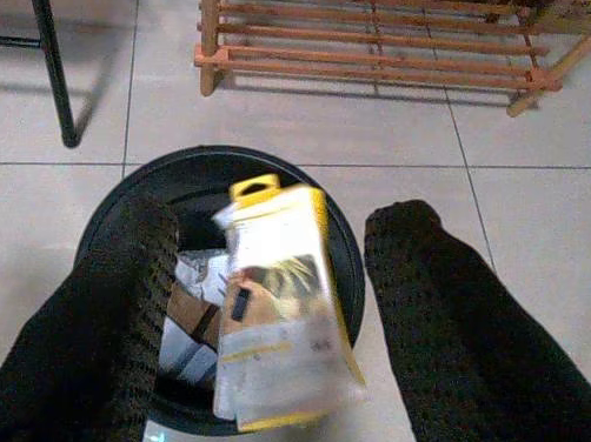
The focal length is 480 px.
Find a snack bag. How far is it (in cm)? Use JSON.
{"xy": [287, 370], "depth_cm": 35.7}
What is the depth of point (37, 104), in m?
0.757
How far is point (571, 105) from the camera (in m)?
0.809
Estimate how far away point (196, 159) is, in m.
0.468
